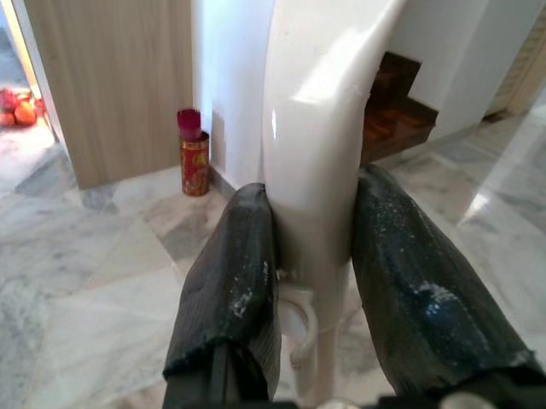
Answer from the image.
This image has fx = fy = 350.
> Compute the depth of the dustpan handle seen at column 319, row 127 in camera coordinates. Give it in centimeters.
About 6.7 cm.
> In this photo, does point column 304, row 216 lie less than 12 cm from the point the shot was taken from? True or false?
True.
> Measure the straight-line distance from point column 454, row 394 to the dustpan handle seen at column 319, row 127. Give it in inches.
About 2.9 in.
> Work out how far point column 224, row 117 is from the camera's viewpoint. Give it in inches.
About 44.6 in.
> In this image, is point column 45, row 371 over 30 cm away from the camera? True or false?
True.
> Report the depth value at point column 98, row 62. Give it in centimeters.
About 102.4 cm.
